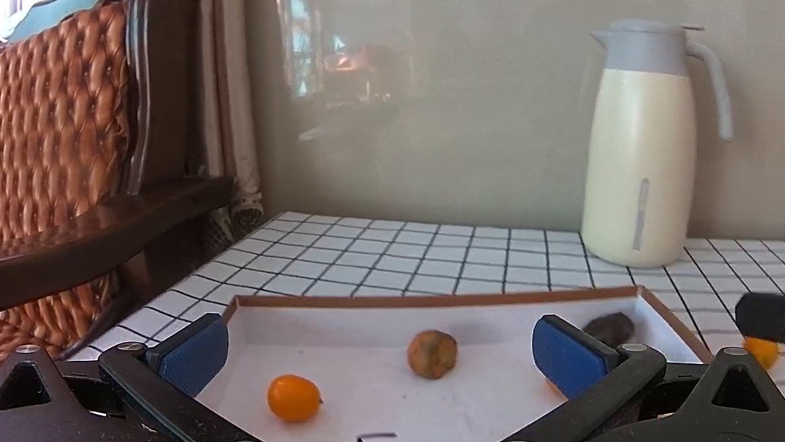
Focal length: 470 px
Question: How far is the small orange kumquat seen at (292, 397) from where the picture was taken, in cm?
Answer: Somewhere near 27.1 cm.

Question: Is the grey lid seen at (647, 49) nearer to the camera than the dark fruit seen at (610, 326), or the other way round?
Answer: The dark fruit is nearer the lens.

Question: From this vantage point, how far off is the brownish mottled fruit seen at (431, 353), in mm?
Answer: It's 316 mm away.

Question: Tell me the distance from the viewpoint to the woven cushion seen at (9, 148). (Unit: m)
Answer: About 0.647 m.

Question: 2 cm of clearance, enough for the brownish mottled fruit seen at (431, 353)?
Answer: No

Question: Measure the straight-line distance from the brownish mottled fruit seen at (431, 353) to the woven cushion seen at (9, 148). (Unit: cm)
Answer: I get 81.3 cm.

